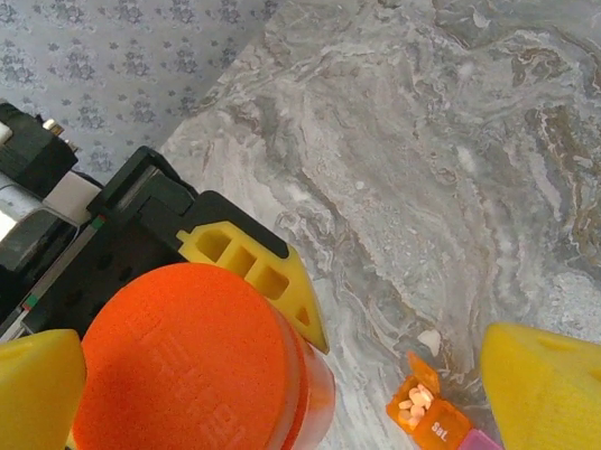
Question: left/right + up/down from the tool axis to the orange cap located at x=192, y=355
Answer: 2.0 centimetres to the left and 0.4 centimetres down in the gripper frame.

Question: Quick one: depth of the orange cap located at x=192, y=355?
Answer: That's 9.6 centimetres.

